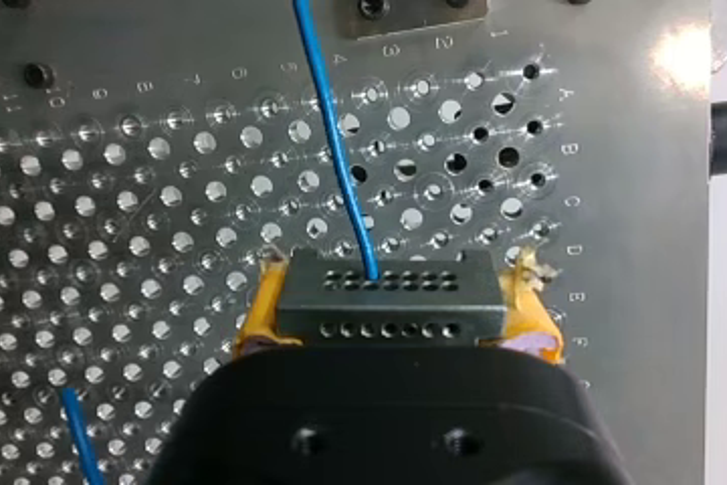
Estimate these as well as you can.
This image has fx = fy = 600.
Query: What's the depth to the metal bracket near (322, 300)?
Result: 119 mm
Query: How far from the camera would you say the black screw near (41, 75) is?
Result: 247 mm
